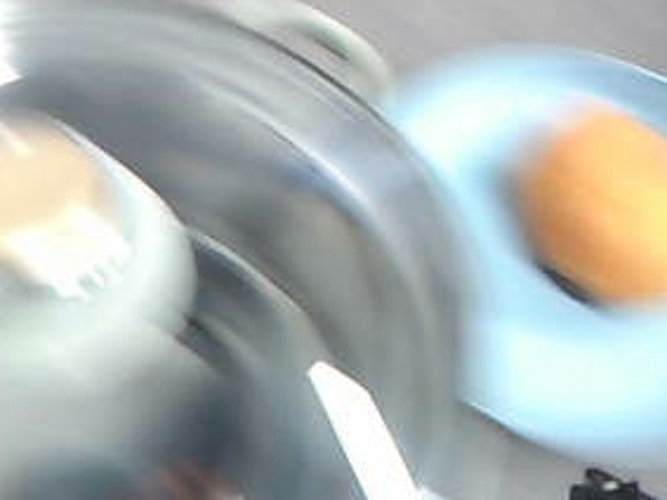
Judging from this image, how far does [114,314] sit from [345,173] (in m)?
0.112

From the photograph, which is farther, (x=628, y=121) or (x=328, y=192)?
(x=628, y=121)

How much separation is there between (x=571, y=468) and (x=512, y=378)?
42 millimetres

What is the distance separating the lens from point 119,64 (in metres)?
0.361

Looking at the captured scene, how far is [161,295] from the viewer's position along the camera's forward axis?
271 millimetres

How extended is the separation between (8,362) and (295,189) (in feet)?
0.458

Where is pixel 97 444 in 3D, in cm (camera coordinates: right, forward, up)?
(-8.3, 37.0, -6.9)

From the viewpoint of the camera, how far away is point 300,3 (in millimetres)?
550

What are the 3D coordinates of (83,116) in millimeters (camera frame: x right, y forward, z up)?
(-86, 365, 46)

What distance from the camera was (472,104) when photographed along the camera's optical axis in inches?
20.28

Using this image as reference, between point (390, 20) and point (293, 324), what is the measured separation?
0.702ft

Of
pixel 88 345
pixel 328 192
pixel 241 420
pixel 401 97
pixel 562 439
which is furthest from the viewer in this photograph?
pixel 401 97

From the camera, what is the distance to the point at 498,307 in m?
0.467

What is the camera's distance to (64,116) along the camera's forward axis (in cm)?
36.3

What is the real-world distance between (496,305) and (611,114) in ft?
0.306

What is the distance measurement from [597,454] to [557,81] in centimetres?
18.4

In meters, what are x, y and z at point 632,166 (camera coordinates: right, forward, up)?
(0.120, 0.453, 0.034)

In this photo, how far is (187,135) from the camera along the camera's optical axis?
0.370 metres

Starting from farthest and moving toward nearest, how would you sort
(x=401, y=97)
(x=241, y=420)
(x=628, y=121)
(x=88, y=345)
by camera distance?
(x=401, y=97) → (x=628, y=121) → (x=241, y=420) → (x=88, y=345)

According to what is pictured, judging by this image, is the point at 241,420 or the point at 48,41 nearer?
the point at 48,41

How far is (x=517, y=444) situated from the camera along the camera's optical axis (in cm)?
43.7

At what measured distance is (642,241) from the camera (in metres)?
0.444

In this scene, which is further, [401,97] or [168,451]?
[401,97]
